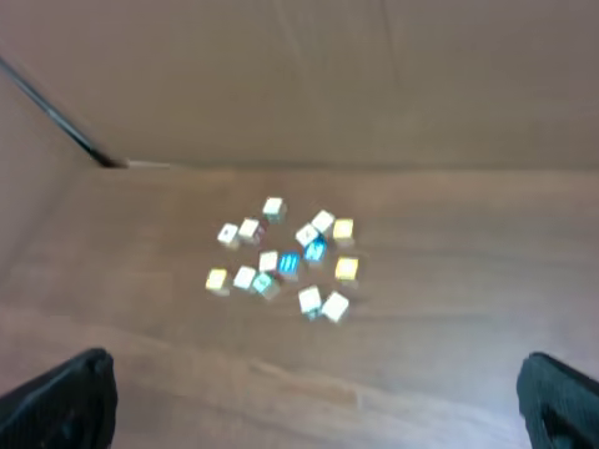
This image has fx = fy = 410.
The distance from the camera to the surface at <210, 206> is 83.9 cm.
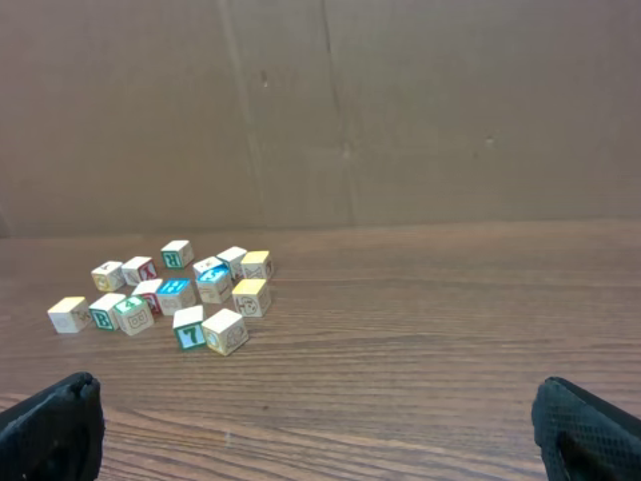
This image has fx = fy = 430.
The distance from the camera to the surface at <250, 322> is 46.5 cm.
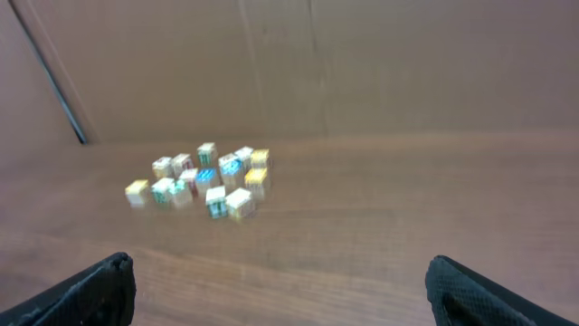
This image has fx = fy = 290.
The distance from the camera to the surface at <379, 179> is 44.9 cm.
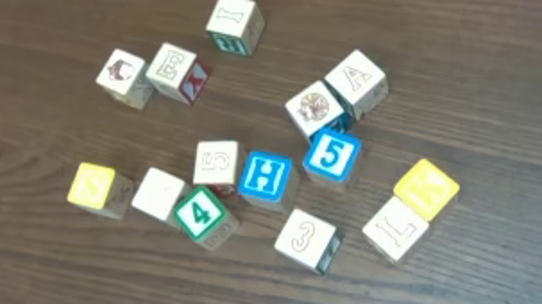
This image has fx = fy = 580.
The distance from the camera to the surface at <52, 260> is 43.7 cm.
